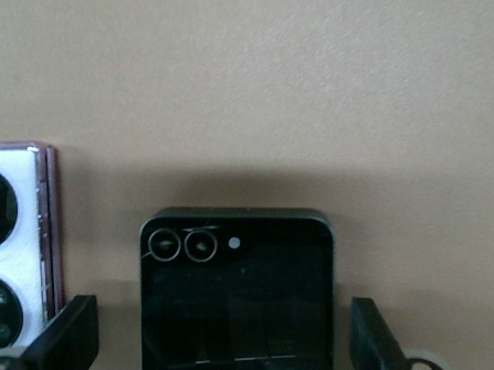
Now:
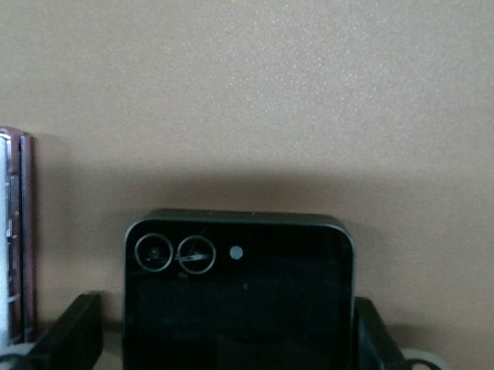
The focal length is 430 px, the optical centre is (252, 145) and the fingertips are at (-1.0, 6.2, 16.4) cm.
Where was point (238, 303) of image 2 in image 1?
[238, 285]
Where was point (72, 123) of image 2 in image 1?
[89, 135]
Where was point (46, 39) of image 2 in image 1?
[64, 63]
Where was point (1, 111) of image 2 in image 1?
[28, 127]
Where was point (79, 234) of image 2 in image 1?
[99, 231]
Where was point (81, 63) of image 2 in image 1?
[95, 83]
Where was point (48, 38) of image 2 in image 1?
[65, 62]
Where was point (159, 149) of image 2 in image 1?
[166, 156]
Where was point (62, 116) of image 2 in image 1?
[80, 130]
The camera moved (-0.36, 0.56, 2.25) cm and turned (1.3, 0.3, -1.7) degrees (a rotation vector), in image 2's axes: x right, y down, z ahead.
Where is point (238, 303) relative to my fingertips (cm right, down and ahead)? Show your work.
Same point in image 1: (238, 285)
Lens distortion: small
With the camera's turn undone = (238, 285) rotated by (-1.3, -0.3, 1.7) degrees = (231, 295)
Disparity in y = 295 - 303 = -8 px, too small to triangulate
Estimated depth ~ 13.1 cm
Right of the camera = (x - centre x) * depth / focal length = (238 - 252) * 13.1 / 430 = -0.4 cm
Down from the camera = (y - centre y) * depth / focal length = (303 - 145) * 13.1 / 430 = 4.8 cm
Offset = (right, down, depth) - fingertips = (-0.4, 4.8, 13.1) - (-1.0, 6.2, 16.4) = (0.6, -1.4, -3.3) cm
Would the fingertips close on that exact spot? maybe
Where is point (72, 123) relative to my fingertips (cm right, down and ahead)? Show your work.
Same point in image 1: (89, 135)
Lens distortion: small
With the camera's turn undone = (89, 135) rotated by (-1.3, -0.3, 1.7) degrees = (87, 140)
Disparity in y = 140 - 123 = 17 px
Pixels from centre = 140 - 145 = -5 px
Depth = (focal length * move down - pixels from centre * move ahead) / disparity = (430 * 0.56 - (-5) * 2.25) / 17 = (240.8 - (-11.25)) / 17 = 252.05 / 17 = 14.8 cm
Right of the camera = (x - centre x) * depth / focal length = (72 - 252) * 14.8 / 430 = -6.2 cm
Down from the camera = (y - centre y) * depth / focal length = (123 - 145) * 14.8 / 430 = -0.8 cm
Offset = (right, down, depth) - fingertips = (-6.2, -0.8, 14.8) - (-1.0, 6.2, 16.4) = (-5.2, -7.0, -1.6) cm
Would the fingertips close on that exact spot? no
